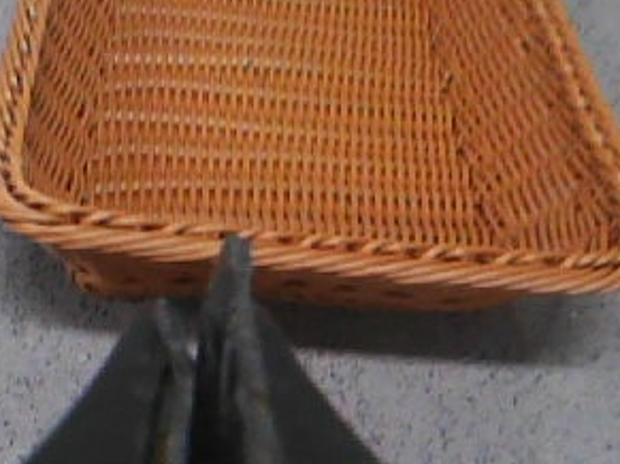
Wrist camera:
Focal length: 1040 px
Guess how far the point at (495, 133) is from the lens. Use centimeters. Around 47.4 centimeters.
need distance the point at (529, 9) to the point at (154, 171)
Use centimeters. Around 19.1 centimeters.
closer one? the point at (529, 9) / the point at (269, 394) The point at (269, 394).
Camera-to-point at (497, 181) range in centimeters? Around 46.2 centimeters.
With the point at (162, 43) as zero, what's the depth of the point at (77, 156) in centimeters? Around -7.8 centimeters.
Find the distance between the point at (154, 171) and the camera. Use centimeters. Around 44.2 centimeters.
